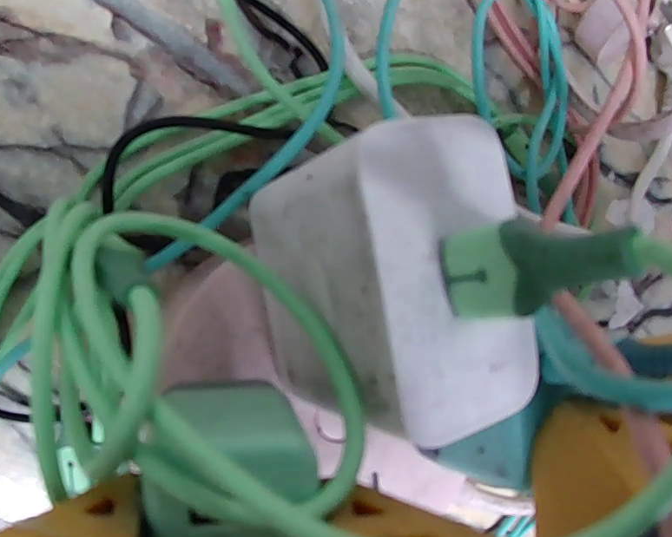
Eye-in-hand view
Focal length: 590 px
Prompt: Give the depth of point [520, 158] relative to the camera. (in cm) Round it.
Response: 20

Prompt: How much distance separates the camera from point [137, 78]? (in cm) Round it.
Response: 16

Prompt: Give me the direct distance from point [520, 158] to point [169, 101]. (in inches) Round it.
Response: 5

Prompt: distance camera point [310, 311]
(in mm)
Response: 107

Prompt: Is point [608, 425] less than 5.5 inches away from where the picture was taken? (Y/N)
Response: Y

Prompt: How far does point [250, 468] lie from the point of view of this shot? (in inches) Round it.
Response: 3

